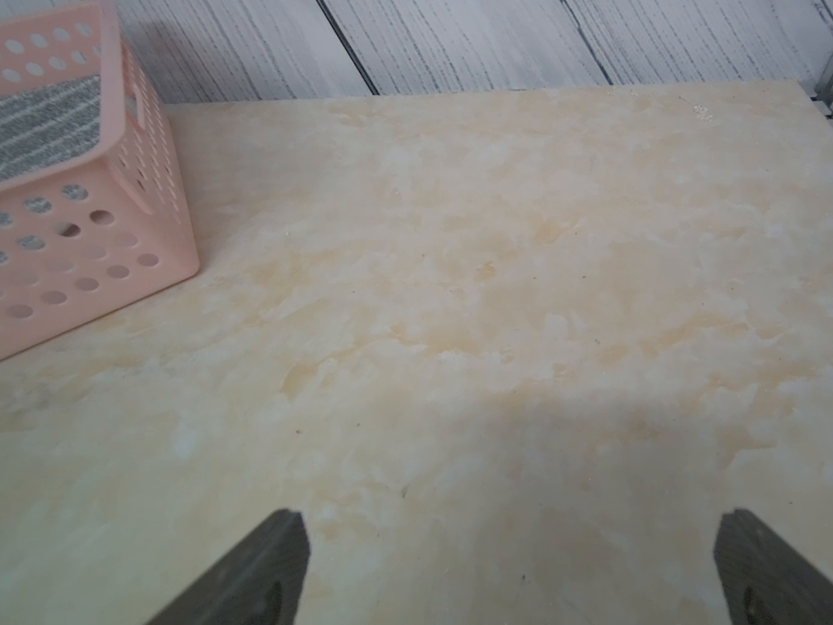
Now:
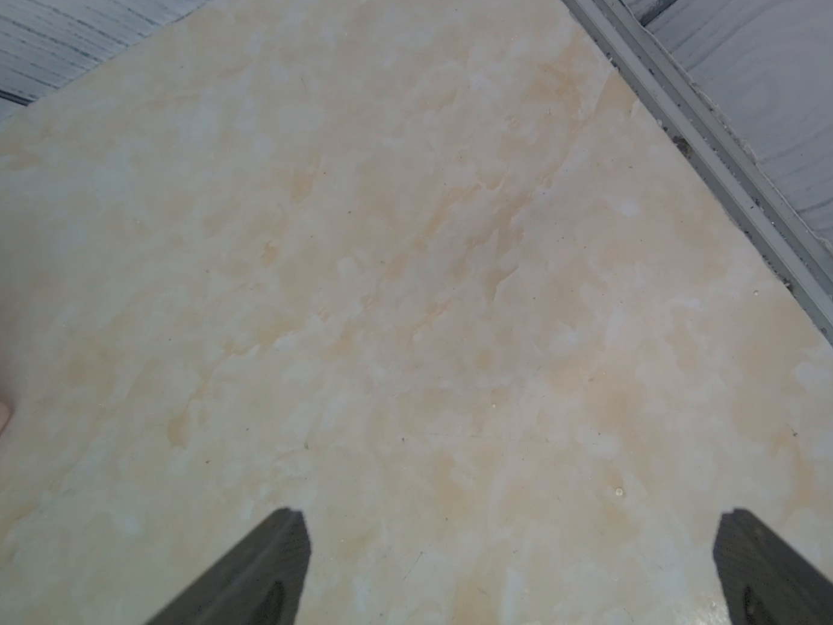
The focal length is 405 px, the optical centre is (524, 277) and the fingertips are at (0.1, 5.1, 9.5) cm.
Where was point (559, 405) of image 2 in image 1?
out of view
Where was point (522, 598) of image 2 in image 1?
out of view
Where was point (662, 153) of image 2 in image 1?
out of view
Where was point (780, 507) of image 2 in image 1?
out of view
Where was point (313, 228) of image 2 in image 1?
[540, 271]
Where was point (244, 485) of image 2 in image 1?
[312, 489]
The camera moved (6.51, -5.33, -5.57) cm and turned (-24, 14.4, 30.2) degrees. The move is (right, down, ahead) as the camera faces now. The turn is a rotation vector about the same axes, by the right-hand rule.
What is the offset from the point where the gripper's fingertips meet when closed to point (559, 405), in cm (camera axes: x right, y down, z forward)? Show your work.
Same point in image 1: out of view, so can't triangulate
Depth by eye ≈ 23.1 cm
Right of the camera ≈ 2.0 cm
Down from the camera ≈ 6.8 cm
Offset = (right, down, depth) - fingertips = (2.0, 6.8, 23.1) - (0.1, 5.1, 9.5) = (1.9, 1.7, 13.6) cm
Between the fingers? no
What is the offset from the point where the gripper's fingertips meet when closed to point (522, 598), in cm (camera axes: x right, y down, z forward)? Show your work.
Same point in image 1: out of view, so can't triangulate
Depth by eye ≈ 21.2 cm
Right of the camera ≈ -0.1 cm
Down from the camera ≈ 15.7 cm
Offset = (right, down, depth) - fingertips = (-0.1, 15.7, 21.2) - (0.1, 5.1, 9.5) = (-0.2, 10.6, 11.7) cm
Between the fingers? no
